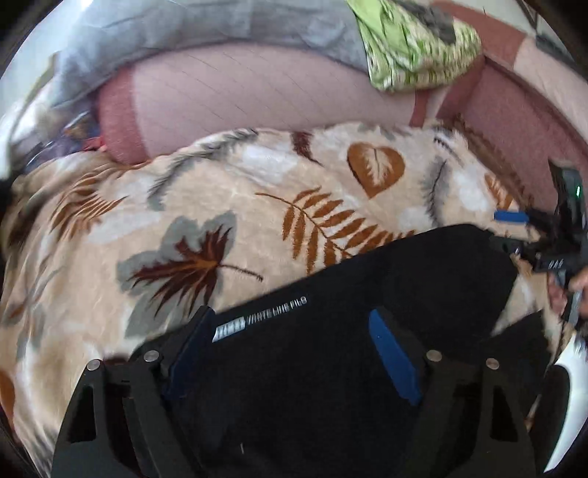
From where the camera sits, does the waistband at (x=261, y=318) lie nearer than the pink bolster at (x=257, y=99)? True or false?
true
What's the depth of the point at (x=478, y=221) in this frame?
279 millimetres
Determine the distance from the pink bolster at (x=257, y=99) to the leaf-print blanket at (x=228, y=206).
222 millimetres
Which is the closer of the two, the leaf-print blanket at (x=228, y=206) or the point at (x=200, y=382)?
the point at (x=200, y=382)
